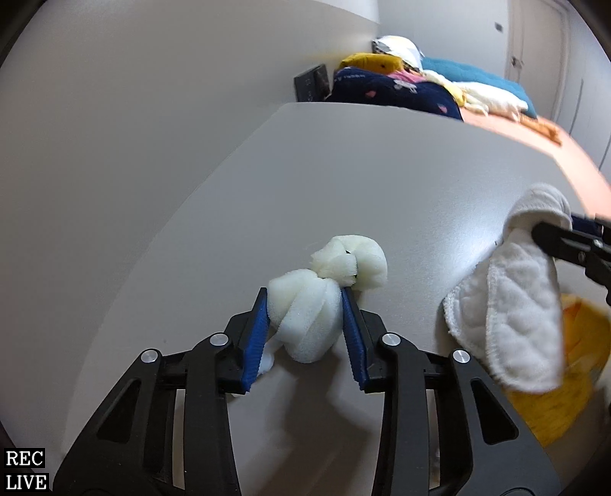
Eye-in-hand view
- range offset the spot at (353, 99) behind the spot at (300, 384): 30cm
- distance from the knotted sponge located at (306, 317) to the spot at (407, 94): 46cm
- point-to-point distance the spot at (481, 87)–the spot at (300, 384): 180cm
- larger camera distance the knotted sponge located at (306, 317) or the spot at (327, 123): the spot at (327, 123)
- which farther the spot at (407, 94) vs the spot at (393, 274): the spot at (407, 94)
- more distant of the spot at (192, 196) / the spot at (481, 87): the spot at (481, 87)
